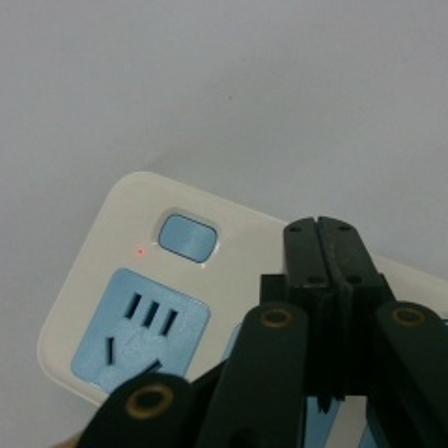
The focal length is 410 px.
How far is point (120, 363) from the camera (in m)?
0.118
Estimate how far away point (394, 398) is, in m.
0.067
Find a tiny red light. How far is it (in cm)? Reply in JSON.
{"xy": [140, 251], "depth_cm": 12.6}
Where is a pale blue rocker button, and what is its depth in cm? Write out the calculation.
Position in the image: (187, 239)
Edge pixels: (163, 227), (213, 248)
Span in the image = sqrt((213 - 163)^2 + (248 - 227)^2) = 54 px
Real span ≈ 1.8 cm
Depth = focal length * real span / span in the image = 410 * 1.8 / 54 = 13.7 cm
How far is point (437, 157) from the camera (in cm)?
15.0
